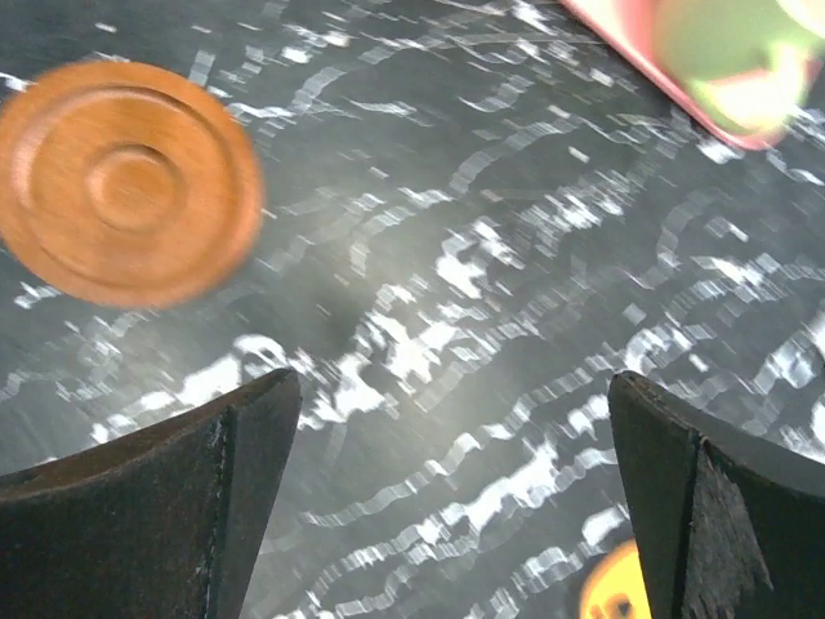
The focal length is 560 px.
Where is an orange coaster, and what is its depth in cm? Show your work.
Position in the image: (123, 174)
Edge pixels: (121, 63), (121, 304)
Size in the image = 304 - 63 = 241 px
Real size ≈ 10.8 cm
Distance from the camera = focal length * real size / size in the image = 560 * 10.8 / 241 = 25.1 cm
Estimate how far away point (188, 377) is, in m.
0.269
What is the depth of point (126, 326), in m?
0.260
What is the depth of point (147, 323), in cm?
26.3
